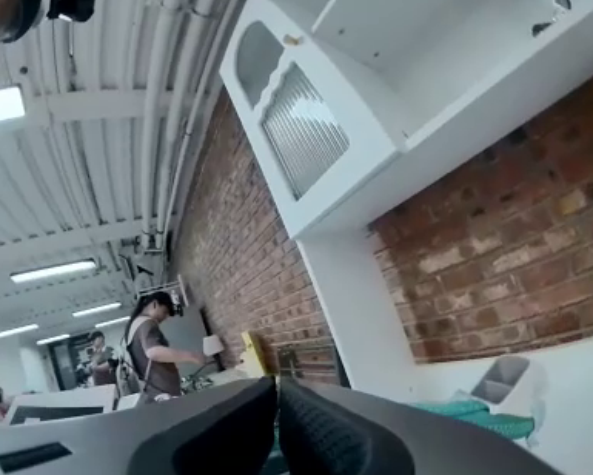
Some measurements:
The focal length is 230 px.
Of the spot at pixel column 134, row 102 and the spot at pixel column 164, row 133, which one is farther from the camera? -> The spot at pixel column 164, row 133
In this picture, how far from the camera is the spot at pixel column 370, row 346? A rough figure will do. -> 51 cm
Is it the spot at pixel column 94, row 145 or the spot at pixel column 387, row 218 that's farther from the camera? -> The spot at pixel column 94, row 145
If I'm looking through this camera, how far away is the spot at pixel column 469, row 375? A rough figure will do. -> 44 cm
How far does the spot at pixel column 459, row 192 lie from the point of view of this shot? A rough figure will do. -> 51 cm
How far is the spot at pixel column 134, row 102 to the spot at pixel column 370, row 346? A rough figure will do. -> 204 cm
